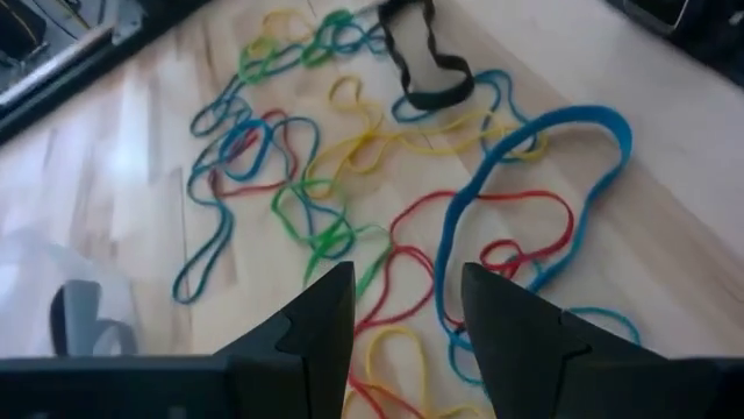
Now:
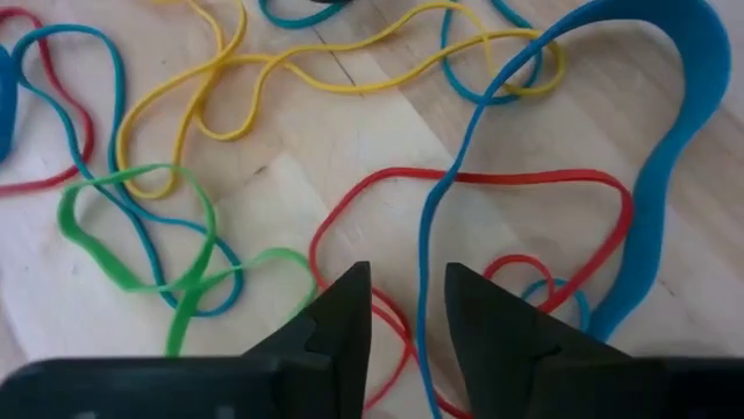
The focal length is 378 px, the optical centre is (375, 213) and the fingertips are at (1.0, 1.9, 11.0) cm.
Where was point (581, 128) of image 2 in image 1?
[554, 176]
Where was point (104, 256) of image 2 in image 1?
[286, 223]
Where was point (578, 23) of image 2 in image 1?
[554, 122]
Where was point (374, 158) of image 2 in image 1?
[435, 186]
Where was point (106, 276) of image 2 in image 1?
[285, 231]
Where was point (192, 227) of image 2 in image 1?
[332, 213]
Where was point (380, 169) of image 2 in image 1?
[436, 191]
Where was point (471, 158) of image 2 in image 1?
[487, 188]
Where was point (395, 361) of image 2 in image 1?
[424, 292]
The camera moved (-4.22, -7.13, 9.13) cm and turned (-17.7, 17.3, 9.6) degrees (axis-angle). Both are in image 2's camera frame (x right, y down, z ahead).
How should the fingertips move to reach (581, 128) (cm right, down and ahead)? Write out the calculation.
Same point in image 1: (554, 176)
Lens distortion: small
Corrected for the turn = (554, 176) rotated by (17.7, -17.3, -9.6) degrees = (419, 38)
Parallax in x = 419 - 581 = -162 px
Pixels from centre = 419 - 375 = 44 px
Depth = (focal length * move right - pixels from centre * move ahead) / parallax = (378 * (-4.22) - 44 * 9.13) / (-162) = (-1595.16 - 401.72) / (-162) = -1996.88 / (-162) = 12.3 cm
Right of the camera = (x - centre x) * depth / focal length = (581 - 375) * 12.3 / 378 = 6.7 cm
Down from the camera = (y - centre y) * depth / focal length = (128 - 213) * 12.3 / 378 = -2.8 cm
Offset = (right, down, depth) - fingertips = (6.7, -2.8, 12.3) - (1.0, 1.9, 11.0) = (5.7, -4.7, 1.3) cm
Would closing now pinch that exact spot? no
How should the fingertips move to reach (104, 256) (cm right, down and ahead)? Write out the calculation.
Same point in image 1: (286, 223)
Lens distortion: small
Corrected for the turn = (286, 223) rotated by (17.7, -17.3, -9.6) degrees = (138, 125)
Parallax in y = 125 - 256 = -131 px
Pixels from centre = 125 - 213 = -88 px
Depth = (focal length * move down - pixels from centre * move ahead) / parallax = (378 * (-7.13) - (-88) * 9.13) / (-131) = (-2695.14 - (-803.44)) / (-131) = -1891.7 / (-131) = 14.4 cm
Right of the camera ~ -10.5 cm
Down from the camera ~ 1.7 cm
Offset = (right, down, depth) - fingertips = (-10.5, 1.7, 14.4) - (1.0, 1.9, 11.0) = (-11.5, -0.2, 3.4) cm
Would closing now pinch that exact spot? no
